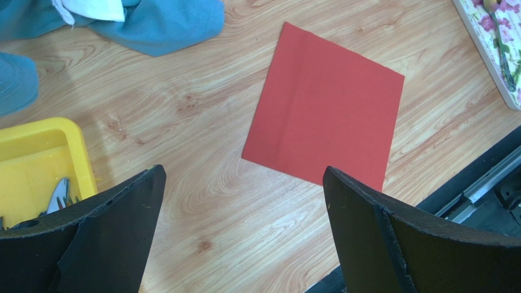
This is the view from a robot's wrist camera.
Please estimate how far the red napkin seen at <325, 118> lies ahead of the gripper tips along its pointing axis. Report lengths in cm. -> Something like 18.9 centimetres.
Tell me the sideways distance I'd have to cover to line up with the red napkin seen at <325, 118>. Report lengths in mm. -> Something like 109 millimetres to the right.
